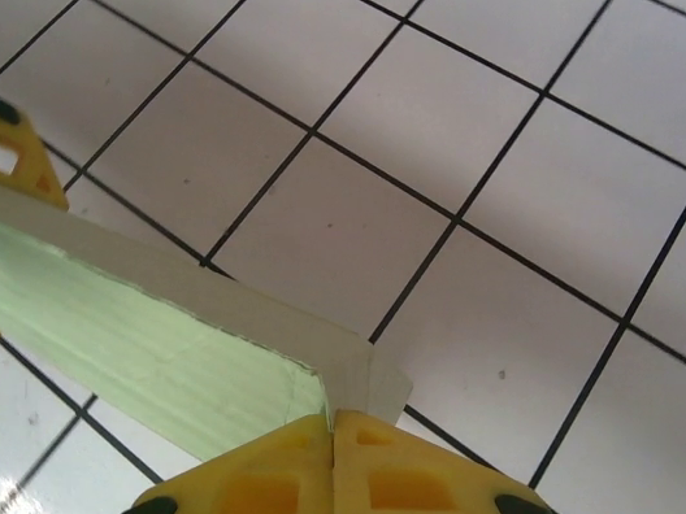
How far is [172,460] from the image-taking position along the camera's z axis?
0.821ft

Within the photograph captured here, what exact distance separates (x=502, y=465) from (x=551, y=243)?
0.388 ft

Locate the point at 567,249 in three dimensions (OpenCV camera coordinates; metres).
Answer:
(0.121, -0.004, 0.281)

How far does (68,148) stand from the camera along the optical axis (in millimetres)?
308

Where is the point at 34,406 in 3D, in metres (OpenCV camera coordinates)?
(-0.161, 0.078, 0.259)

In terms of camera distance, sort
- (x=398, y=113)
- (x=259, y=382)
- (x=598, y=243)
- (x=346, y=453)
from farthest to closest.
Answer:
(x=398, y=113), (x=598, y=243), (x=259, y=382), (x=346, y=453)

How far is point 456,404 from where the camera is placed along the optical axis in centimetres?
25.7

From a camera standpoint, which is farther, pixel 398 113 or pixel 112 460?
pixel 398 113

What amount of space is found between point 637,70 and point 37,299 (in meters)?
0.34

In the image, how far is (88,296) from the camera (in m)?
0.13

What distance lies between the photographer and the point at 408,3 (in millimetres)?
336

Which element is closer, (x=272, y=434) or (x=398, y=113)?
(x=272, y=434)

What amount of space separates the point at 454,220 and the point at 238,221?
0.12 m

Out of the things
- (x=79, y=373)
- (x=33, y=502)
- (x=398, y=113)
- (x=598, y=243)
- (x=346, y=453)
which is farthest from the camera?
(x=398, y=113)

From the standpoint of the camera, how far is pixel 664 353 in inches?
10.35

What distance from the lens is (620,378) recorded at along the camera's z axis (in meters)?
0.26

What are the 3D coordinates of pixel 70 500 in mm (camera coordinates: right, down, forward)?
(-134, 120, 245)

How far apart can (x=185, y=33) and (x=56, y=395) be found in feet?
0.78

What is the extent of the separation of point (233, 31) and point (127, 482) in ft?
0.90

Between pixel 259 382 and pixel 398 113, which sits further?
pixel 398 113

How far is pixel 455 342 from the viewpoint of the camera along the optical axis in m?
0.27

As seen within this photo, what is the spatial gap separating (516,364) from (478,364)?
19 mm

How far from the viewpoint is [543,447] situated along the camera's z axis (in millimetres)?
250
